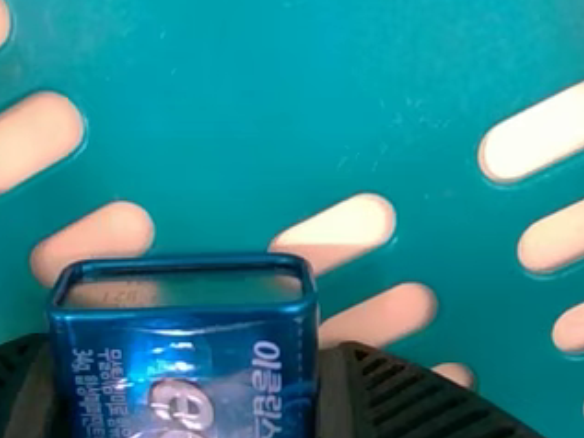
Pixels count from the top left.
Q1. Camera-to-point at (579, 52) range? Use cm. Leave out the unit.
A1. 11

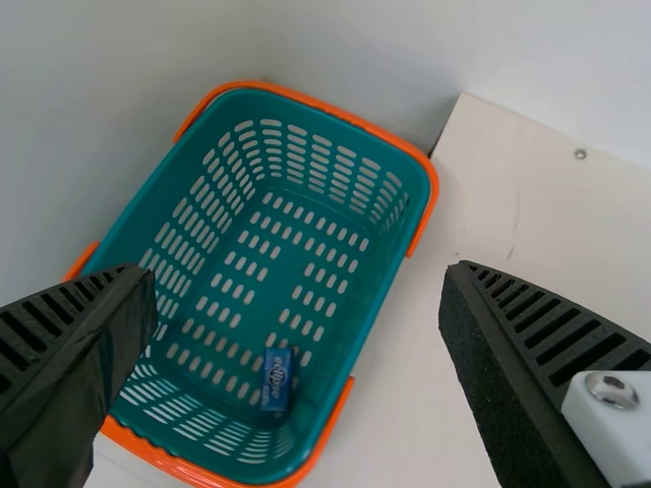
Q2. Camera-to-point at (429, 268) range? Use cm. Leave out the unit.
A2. 44

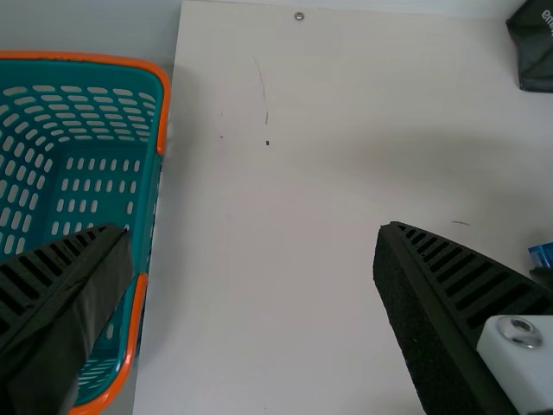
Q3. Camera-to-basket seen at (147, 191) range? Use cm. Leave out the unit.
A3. 33

